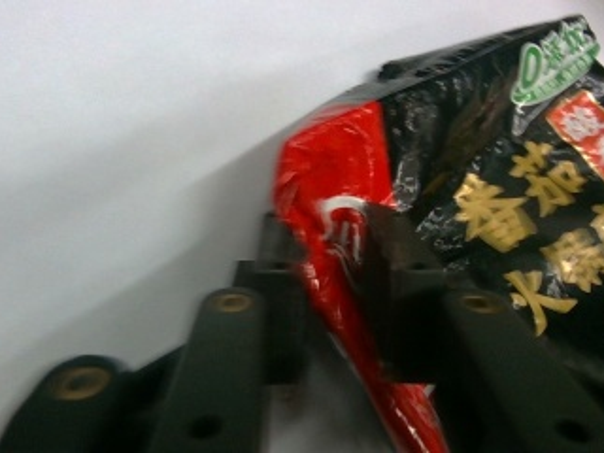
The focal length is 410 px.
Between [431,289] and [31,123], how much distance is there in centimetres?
11.1

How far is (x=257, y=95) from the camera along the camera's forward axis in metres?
0.131

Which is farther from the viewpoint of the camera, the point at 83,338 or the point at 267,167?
the point at 267,167

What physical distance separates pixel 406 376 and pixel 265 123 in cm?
8.5

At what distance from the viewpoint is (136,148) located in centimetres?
11.5

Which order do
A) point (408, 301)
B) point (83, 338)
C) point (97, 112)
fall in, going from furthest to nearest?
point (97, 112)
point (83, 338)
point (408, 301)

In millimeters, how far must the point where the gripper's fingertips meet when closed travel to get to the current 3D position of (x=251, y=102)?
54

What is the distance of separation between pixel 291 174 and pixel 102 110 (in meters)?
0.066

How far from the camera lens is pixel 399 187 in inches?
3.81

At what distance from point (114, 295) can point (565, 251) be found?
0.404 ft

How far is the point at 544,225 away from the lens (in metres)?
0.119

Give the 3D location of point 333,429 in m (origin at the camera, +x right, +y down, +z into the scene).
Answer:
(0.008, 0.052, 0.104)

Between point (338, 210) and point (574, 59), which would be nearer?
point (338, 210)

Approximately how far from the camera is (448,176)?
0.102 metres

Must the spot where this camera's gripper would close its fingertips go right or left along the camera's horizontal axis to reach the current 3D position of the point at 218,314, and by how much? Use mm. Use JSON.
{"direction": "left", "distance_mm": 21}

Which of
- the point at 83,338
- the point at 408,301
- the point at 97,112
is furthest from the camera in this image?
the point at 97,112

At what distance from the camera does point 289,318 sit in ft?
0.247

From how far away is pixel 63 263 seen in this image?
0.100m

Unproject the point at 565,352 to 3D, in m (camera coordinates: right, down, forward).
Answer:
(0.061, 0.029, 0.096)

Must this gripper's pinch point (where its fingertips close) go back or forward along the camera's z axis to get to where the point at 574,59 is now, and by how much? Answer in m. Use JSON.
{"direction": "forward", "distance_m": 0.018}

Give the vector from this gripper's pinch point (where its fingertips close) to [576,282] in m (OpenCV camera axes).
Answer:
(0.070, 0.008, 0.002)

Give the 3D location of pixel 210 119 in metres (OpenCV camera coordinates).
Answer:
(-0.028, -0.032, 0.124)

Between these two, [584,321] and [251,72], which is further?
[251,72]

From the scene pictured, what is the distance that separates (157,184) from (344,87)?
0.233ft

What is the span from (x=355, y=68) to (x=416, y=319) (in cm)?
10.1

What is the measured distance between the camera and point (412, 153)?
98mm

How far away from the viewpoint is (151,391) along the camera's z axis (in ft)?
0.208
